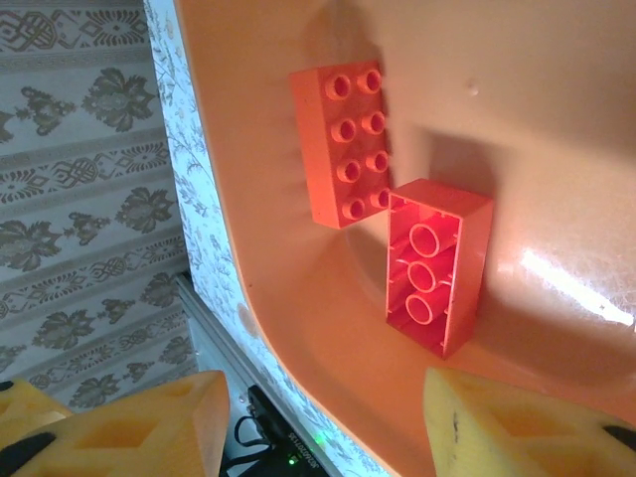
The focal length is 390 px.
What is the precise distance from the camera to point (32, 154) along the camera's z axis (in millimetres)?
393

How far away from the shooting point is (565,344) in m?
0.14

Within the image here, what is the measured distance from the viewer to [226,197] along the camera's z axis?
0.544 feet

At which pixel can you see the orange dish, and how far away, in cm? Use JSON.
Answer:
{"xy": [556, 89], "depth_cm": 11.0}

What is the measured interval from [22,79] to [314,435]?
1.429 feet

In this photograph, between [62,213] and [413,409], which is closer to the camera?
[413,409]

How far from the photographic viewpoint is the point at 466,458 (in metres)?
0.07

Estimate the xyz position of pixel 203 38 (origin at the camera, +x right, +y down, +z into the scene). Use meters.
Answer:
(-0.044, -0.074, 0.142)

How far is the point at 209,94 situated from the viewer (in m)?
0.15

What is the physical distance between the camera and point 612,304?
0.12 metres

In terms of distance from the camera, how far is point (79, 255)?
477mm

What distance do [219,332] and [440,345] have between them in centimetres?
41.1

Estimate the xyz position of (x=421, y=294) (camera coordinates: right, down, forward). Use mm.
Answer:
(39, 22, 152)

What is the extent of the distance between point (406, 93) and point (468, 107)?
0.090ft

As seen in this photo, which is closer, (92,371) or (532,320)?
(532,320)

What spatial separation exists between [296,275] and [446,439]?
127 mm

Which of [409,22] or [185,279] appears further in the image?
[185,279]

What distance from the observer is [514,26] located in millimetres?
113
